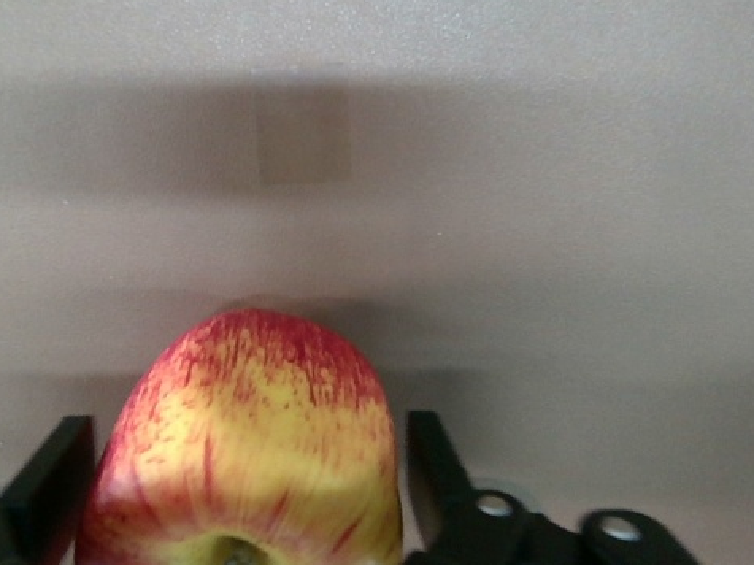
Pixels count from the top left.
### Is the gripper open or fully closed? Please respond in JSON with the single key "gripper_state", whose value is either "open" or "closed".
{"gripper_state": "open"}

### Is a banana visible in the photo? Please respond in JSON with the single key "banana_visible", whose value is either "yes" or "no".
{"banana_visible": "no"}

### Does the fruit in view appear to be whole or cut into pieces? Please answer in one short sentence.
The fruit appears to be whole.

